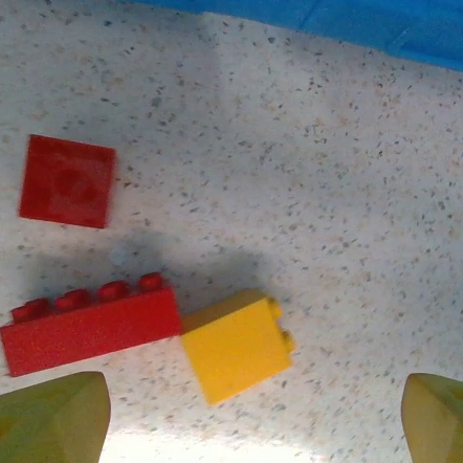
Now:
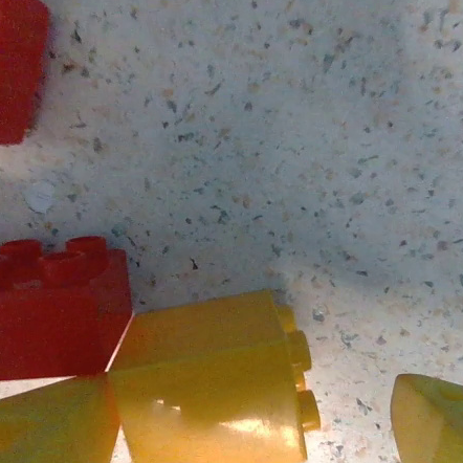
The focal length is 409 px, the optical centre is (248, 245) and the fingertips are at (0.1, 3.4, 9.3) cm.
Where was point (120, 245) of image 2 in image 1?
[167, 276]
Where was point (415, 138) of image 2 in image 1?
[316, 189]
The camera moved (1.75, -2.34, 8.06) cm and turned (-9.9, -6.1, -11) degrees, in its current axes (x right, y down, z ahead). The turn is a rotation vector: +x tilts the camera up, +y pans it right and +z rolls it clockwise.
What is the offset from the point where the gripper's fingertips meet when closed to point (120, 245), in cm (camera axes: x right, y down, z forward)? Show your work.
Match in image 1: (167, 276)
Lens distortion: small
Corrected for the turn = (167, 276) rotated by (9.9, 6.1, 11) degrees = (213, 194)
Parallax in x = 213 - 120 = 93 px
Pixels from centre = 213 - 248 = -35 px
Depth = (focal length × move right - pixels from centre × move ahead) / parallax = (409 × 1.75 - (-35) × 8.06) / 93 = (715.75 - (-282.1)) / 93 = 997.85 / 93 = 10.7 cm
Right of the camera = (x - centre x) × depth / focal length = (120 - 248) × 10.7 / 409 = -3.3 cm
Down from the camera = (y - centre y) × depth / focal length = (245 - 245) × 10.7 / 409 = 0.0 cm
From the fingertips = (right, down, depth) - fingertips = (-3.3, 0.0, 10.7) - (0.1, 3.4, 9.3) = (-3.4, -3.4, 1.4) cm
Between the fingers? no
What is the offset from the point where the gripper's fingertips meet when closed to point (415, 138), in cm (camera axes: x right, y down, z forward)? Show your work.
Match in image 1: (316, 189)
Lens distortion: small
Corrected for the turn = (316, 189) rotated by (9.9, 6.1, 11) degrees = (382, 132)
Parallax in x = 382 - 415 = -33 px
Pixels from centre = 382 - 248 = 134 px
Depth = (focal length × move right - pixels from centre × move ahead) / parallax = (409 × 1.75 - 134 × 8.06) / (-33) = (715.75 - 1080.04) / (-33) = -364.29 / (-33) = 11.0 cm
Right of the camera = (x - centre x) × depth / focal length = (415 - 248) × 11.0 / 409 = 4.5 cm
Down from the camera = (y - centre y) × depth / focal length = (138 - 245) × 11.0 / 409 = -2.9 cm
From the fingertips = (right, down, depth) - fingertips = (4.5, -2.9, 11.0) - (0.1, 3.4, 9.3) = (4.4, -6.3, 1.7) cm
Between the fingers? no
